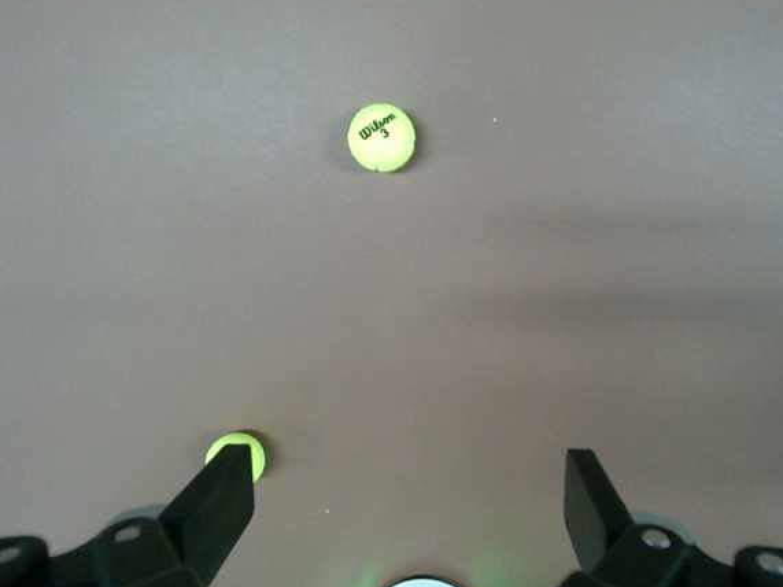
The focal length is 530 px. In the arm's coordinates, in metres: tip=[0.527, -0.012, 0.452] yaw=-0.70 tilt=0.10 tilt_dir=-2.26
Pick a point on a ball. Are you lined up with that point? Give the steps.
Ball: pixel (381, 128)
Where the gripper would land: (433, 257)
Offset right in the picture ~ -0.046 m
Offset up in the picture ~ 0.139 m
Picture right, in the arm's axes = (cos(yaw), sin(yaw)) = (cos(-0.70), sin(-0.70)) = (0.765, -0.644)
Picture up, in the arm's axes = (-sin(yaw), cos(yaw)) = (0.644, 0.765)
Move = offset right * picture right + offset up * picture up = -0.046 * (0.765, -0.644) + 0.139 * (0.644, 0.765) = (0.054, 0.136) m
Target = tip + move = (0.527, -0.012) + (0.054, 0.136) = (0.581, 0.124) m
Distance to move = sqrt(0.054**2 + 0.136**2) = 0.146 m
Lined up (within 0.02 m)? 0.146 >= 0.02, so no
